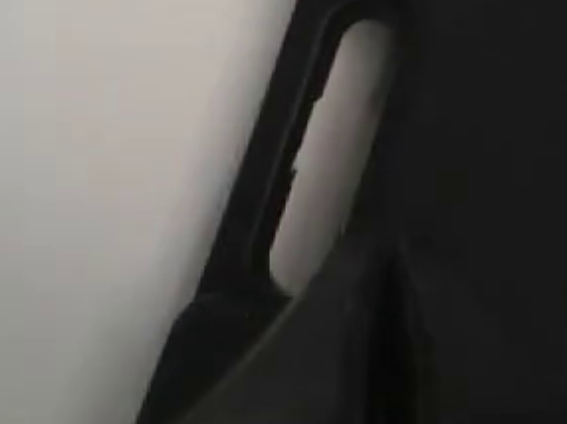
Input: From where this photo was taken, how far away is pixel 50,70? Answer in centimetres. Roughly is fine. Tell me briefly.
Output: Seen from the camera, pixel 50,70 lies at a depth of 37 cm.
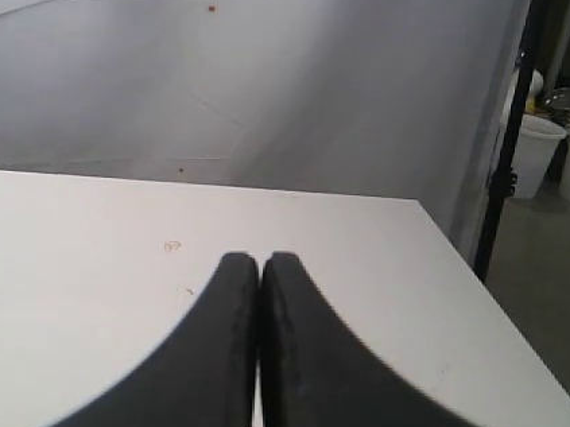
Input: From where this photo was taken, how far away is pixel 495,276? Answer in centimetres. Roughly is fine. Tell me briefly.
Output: Seen from the camera, pixel 495,276 lies at a depth of 235 cm.
